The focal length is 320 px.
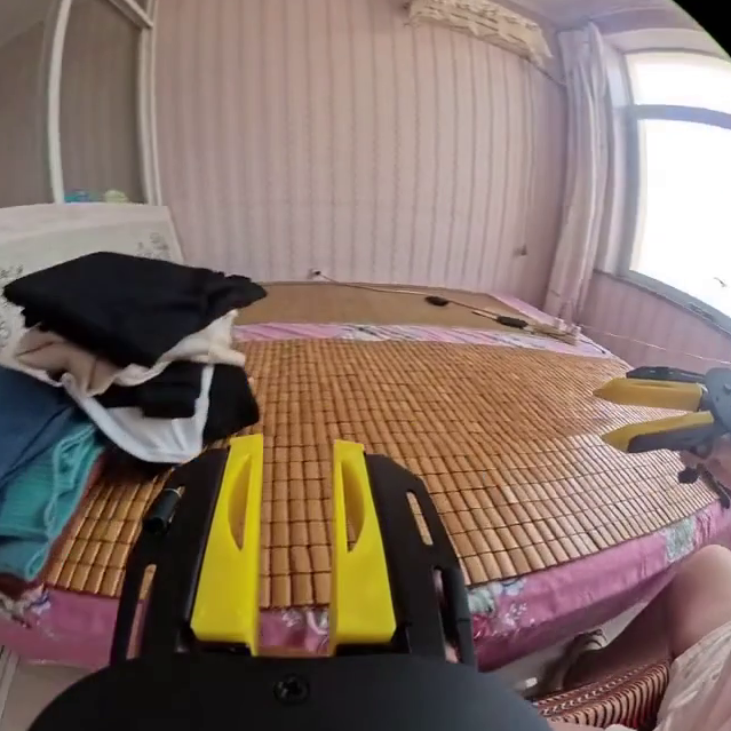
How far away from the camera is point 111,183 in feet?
4.371

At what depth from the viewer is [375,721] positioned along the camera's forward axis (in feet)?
0.101

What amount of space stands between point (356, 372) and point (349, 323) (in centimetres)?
50.5

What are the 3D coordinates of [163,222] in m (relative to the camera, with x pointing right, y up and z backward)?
(-1.165, 0.940, -1.643)

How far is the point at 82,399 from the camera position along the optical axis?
35.3cm

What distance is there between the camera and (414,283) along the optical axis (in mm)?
2465

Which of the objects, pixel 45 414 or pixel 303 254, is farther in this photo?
pixel 303 254

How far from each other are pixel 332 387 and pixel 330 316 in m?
0.705

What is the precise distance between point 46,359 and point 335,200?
2099 mm

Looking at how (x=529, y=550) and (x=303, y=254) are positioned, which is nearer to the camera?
(x=529, y=550)

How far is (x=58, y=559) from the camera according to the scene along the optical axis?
0.928ft

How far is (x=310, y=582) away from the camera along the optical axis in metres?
0.389

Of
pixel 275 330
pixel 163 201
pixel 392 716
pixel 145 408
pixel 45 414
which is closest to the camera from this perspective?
pixel 392 716

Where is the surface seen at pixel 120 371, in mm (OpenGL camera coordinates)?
(-345, 8, -375)

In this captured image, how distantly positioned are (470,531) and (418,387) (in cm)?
52.2

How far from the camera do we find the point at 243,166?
183.6cm

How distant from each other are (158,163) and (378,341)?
187.6cm

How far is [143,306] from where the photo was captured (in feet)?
1.324

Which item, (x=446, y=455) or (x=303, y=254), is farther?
(x=303, y=254)

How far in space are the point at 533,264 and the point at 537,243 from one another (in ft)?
0.619

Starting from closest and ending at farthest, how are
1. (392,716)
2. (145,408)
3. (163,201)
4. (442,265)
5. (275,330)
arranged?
(392,716), (145,408), (275,330), (163,201), (442,265)

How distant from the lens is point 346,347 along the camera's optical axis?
3.976 feet

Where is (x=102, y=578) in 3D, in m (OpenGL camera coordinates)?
(-0.376, -0.294, -0.288)
